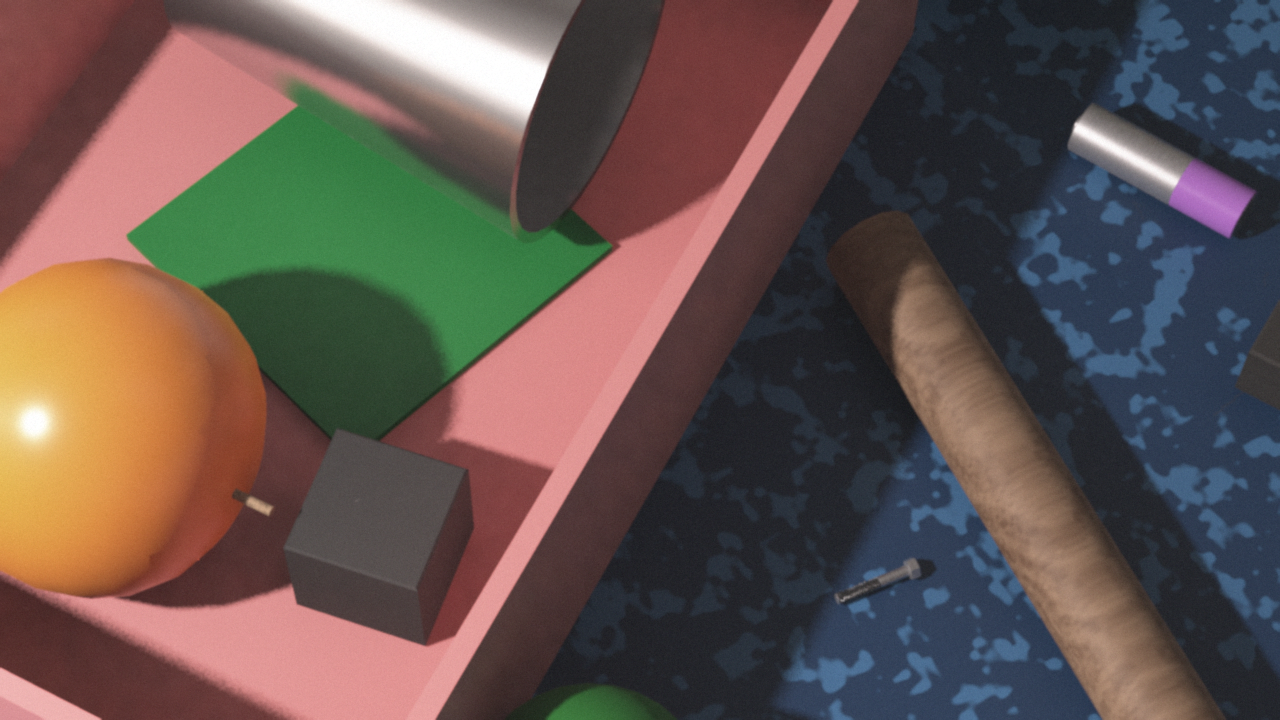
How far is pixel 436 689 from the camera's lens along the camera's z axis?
24.13 inches

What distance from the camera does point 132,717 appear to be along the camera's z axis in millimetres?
686

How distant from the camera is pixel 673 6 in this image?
78.8 centimetres

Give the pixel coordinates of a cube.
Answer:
(380, 536)

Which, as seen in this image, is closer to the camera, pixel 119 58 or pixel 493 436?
pixel 493 436

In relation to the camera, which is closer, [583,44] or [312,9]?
[312,9]

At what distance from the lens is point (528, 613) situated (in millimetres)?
650

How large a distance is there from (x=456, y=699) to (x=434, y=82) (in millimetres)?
159

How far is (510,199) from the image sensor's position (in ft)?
2.289

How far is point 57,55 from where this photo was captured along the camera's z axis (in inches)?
29.84

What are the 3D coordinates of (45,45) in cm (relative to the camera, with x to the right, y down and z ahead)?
(-15.6, -8.3, 74.9)

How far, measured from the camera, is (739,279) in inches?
27.99

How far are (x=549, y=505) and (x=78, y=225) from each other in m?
0.187

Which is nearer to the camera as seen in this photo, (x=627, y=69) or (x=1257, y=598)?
(x=1257, y=598)

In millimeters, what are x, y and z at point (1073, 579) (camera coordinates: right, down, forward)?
(104, 53, 682)

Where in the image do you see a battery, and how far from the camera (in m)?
[1162, 170], 0.752 m

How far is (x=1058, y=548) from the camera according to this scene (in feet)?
2.249

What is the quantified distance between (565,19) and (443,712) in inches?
6.80

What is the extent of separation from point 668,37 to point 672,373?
13.5cm
